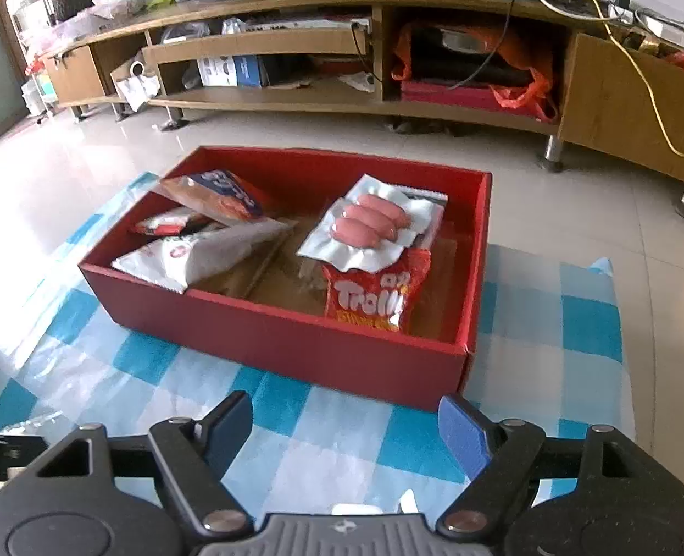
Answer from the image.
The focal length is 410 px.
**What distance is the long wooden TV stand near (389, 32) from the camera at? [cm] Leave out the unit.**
76.3

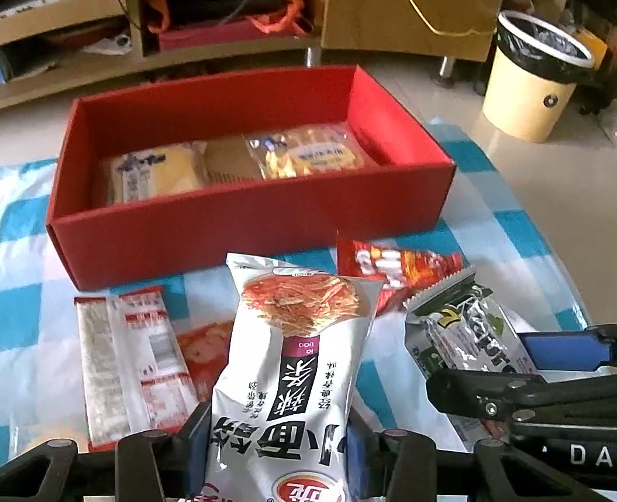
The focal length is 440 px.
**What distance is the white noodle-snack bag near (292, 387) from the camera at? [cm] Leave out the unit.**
13.8

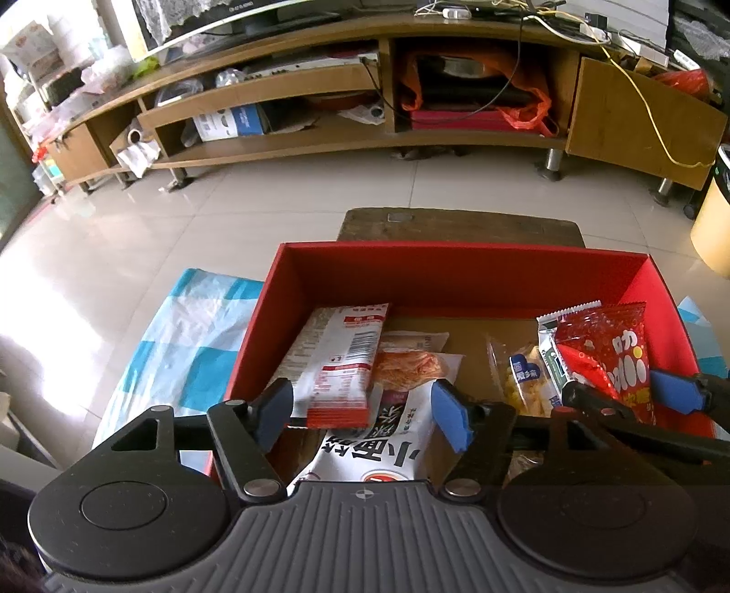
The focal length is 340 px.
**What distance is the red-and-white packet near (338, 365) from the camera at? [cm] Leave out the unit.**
18.4

